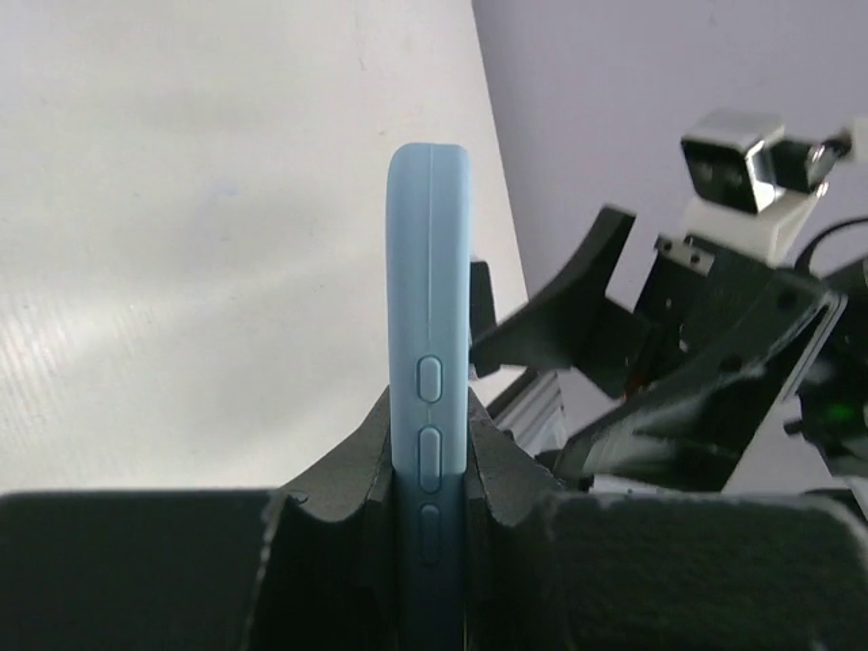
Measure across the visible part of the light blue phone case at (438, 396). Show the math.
Actual span ≈ 1.3 cm
Opposite edges: (389, 396), (467, 396)
Span in the image = 467 - 389 = 78 px
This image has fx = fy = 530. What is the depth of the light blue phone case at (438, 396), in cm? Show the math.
Distance from the camera = focal length * actual span / span in the image = 530 * 1.3 / 78 = 8.8 cm
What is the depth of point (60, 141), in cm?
29.5
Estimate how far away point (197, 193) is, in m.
0.36
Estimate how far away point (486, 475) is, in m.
0.08
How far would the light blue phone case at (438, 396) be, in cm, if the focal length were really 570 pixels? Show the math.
Distance from the camera = focal length * actual span / span in the image = 570 * 1.3 / 78 = 9.5 cm
